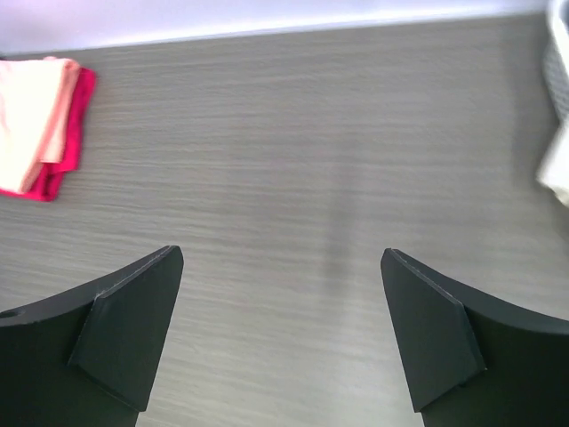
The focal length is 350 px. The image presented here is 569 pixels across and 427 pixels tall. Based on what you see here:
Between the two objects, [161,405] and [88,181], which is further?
[88,181]

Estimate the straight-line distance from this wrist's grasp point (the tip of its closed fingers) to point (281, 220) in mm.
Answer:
284

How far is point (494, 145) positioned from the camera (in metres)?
0.383

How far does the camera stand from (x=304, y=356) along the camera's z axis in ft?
1.276

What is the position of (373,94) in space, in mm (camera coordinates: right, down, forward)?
(111, -149, 437)

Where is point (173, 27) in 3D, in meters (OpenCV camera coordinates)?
(-0.176, -0.292, 0.543)

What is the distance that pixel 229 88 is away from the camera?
0.502 meters

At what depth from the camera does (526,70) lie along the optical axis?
392mm

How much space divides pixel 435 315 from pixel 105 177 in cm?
54.3

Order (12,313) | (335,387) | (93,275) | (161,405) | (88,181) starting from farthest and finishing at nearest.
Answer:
1. (88,181)
2. (93,275)
3. (161,405)
4. (335,387)
5. (12,313)

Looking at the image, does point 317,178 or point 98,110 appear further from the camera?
point 98,110

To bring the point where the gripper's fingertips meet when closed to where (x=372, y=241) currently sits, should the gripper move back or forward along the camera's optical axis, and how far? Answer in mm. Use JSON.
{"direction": "forward", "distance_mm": 247}

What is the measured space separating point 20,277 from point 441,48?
26.88 inches

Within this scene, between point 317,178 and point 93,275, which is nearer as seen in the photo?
point 317,178

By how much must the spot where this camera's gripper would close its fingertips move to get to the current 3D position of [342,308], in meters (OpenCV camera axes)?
(0.066, 0.088, 0.240)

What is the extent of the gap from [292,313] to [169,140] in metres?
0.306

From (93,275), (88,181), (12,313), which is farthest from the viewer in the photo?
(88,181)

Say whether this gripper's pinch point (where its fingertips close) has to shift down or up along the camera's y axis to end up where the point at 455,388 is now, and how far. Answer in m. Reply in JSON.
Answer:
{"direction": "down", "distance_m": 0.025}

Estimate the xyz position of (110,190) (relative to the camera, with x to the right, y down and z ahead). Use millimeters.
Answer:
(-263, -33, 520)

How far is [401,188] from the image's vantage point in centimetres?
40.1

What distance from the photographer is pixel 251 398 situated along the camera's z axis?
39.5 centimetres

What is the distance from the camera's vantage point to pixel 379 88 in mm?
437

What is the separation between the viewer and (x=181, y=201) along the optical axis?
0.481 metres

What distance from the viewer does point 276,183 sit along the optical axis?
44.6 cm

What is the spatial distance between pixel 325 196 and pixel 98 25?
0.479 meters

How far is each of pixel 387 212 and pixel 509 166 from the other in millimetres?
138

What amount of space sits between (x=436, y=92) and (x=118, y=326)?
43.1 centimetres
